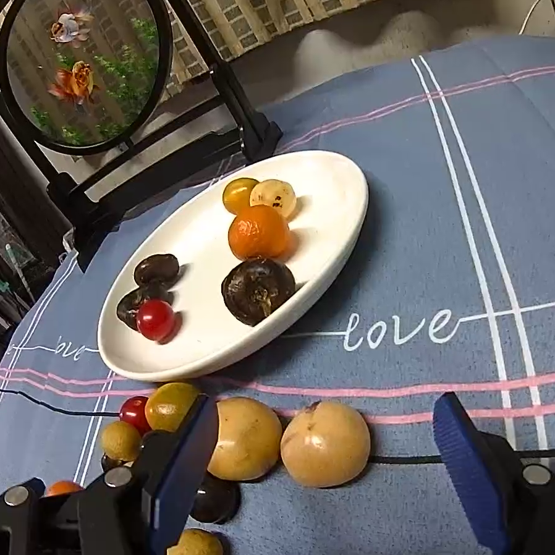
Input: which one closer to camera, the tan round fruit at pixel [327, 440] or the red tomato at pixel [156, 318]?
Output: The tan round fruit
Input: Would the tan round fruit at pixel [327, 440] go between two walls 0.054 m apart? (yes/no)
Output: Yes
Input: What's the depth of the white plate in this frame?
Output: 0.313 m
